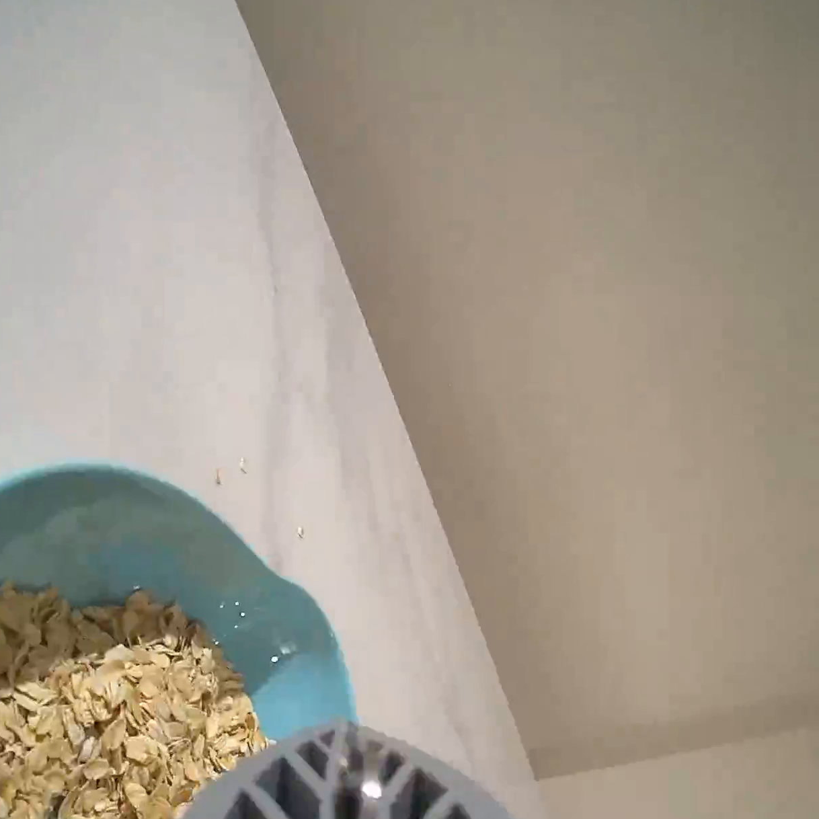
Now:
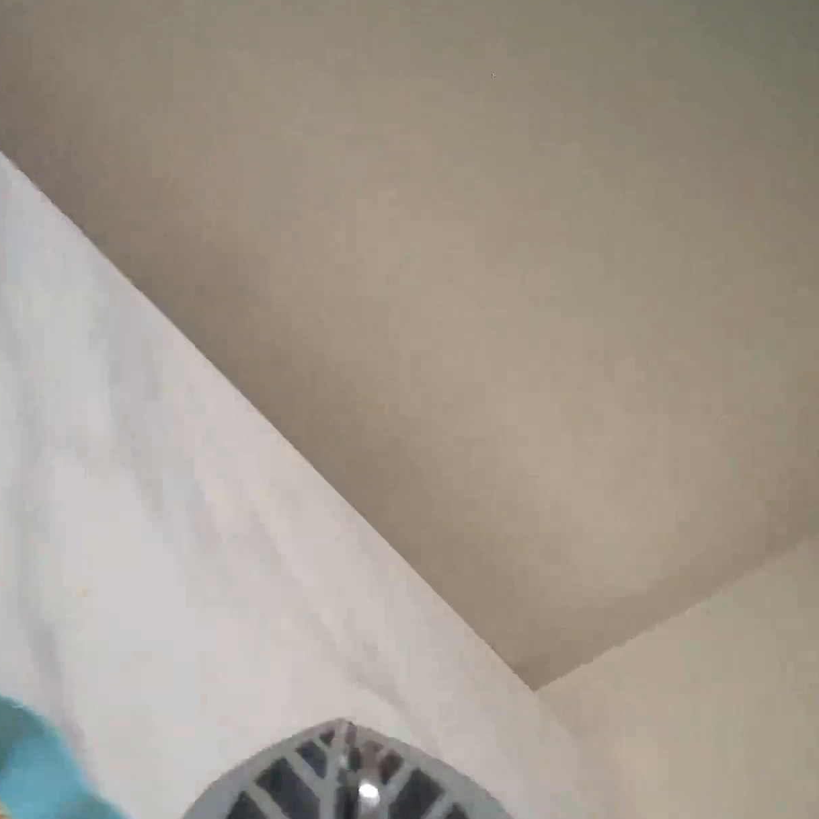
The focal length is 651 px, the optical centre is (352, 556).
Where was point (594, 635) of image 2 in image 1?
[602, 746]
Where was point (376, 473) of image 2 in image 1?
[473, 523]
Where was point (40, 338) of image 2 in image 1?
[290, 281]
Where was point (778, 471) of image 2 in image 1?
out of view
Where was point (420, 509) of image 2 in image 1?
[497, 571]
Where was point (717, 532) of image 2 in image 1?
[752, 688]
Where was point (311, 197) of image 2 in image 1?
[525, 250]
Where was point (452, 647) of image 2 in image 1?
[497, 711]
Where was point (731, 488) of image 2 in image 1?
[780, 651]
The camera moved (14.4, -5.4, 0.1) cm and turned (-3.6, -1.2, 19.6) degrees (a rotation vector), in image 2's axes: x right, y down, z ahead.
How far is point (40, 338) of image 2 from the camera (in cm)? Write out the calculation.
Same point in image 1: (290, 281)
Lens distortion: too large to triangulate
Depth ≈ 54.2 cm
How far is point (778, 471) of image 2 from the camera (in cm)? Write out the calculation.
Same point in image 1: out of view, so can't triangulate
Depth ≈ 116.7 cm
